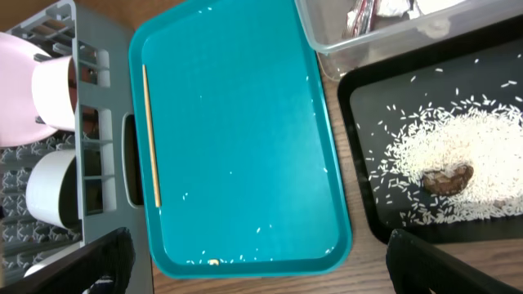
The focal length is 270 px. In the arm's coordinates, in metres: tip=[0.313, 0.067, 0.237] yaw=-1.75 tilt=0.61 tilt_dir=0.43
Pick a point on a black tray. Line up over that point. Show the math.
Black tray: pixel (491, 44)
Going straight down, the gripper lands at: (334, 186)
Offset right in the picture ≈ 0.153 m
Offset up in the picture ≈ 0.147 m
Picture right, in the arm's axes = (cos(yaw), sin(yaw)) = (cos(-1.75), sin(-1.75)) = (-0.178, -0.984)
Picture up, in the arm's axes = (-sin(yaw), cos(yaw)) = (0.984, -0.178)
Move = offset right × picture right + offset up × picture up = 0.153 × (-0.178, -0.984) + 0.147 × (0.984, -0.178) = (0.117, -0.177) m
Goal = tip + move = (0.313, 0.067) + (0.117, -0.177) = (0.430, -0.110) m
Length of the move = √(0.117² + (-0.177)²) = 0.212 m
Already lined up (within 0.02 m)? 0.212 ≥ 0.02, so no
